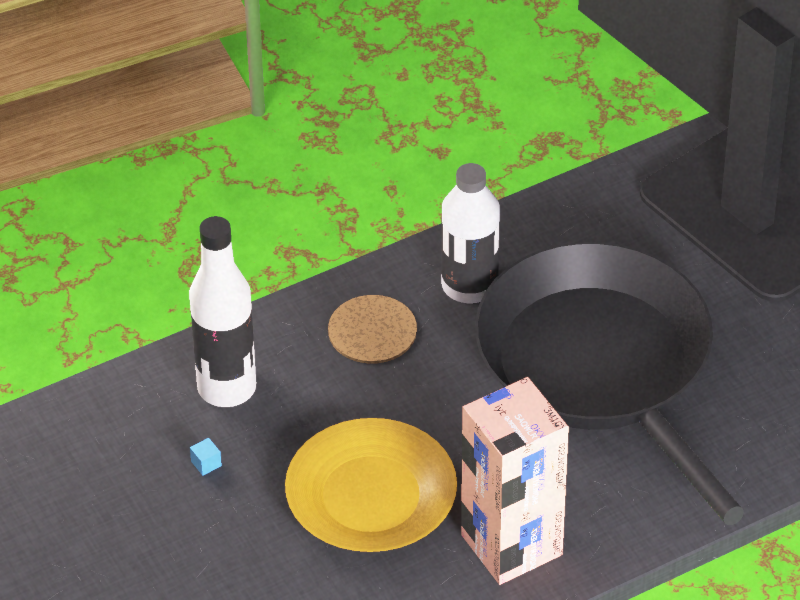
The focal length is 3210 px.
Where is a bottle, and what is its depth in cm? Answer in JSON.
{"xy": [221, 321], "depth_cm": 313.6}
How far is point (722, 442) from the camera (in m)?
3.19
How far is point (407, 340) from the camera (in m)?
3.28
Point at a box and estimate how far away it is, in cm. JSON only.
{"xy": [513, 480], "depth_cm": 296.9}
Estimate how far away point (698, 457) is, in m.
3.11
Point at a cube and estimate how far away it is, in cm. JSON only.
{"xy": [205, 456], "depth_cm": 316.0}
